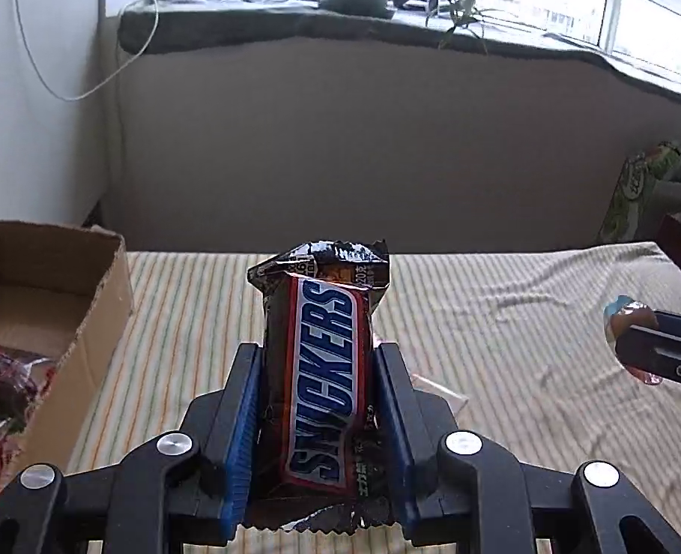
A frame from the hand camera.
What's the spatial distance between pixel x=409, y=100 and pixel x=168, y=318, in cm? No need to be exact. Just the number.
59

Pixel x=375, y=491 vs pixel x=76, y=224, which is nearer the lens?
pixel x=375, y=491

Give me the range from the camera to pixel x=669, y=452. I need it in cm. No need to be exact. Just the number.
26

